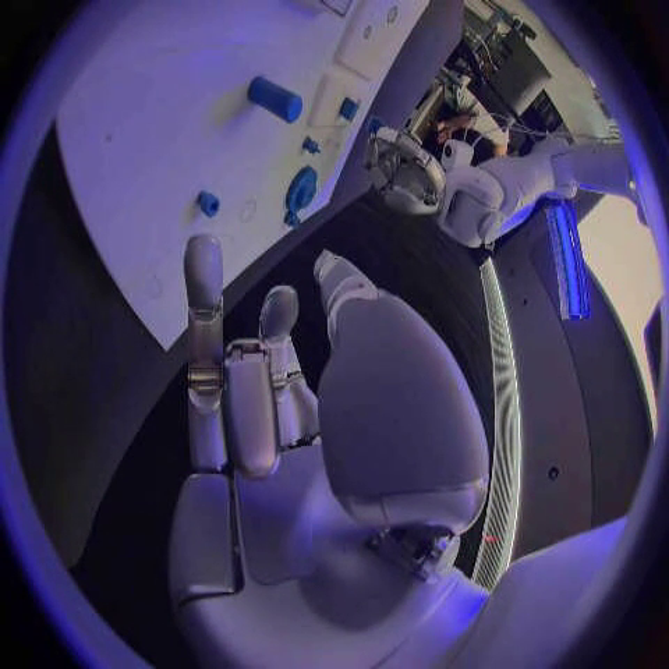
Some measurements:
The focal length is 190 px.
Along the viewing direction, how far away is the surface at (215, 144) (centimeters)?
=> 9.0 cm
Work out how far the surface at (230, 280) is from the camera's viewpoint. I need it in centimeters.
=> 24.1 cm
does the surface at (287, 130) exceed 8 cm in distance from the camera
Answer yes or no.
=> yes
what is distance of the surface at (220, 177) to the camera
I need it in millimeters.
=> 115 mm
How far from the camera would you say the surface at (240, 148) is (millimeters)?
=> 112 mm
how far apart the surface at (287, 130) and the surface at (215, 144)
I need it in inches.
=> 3.4 in
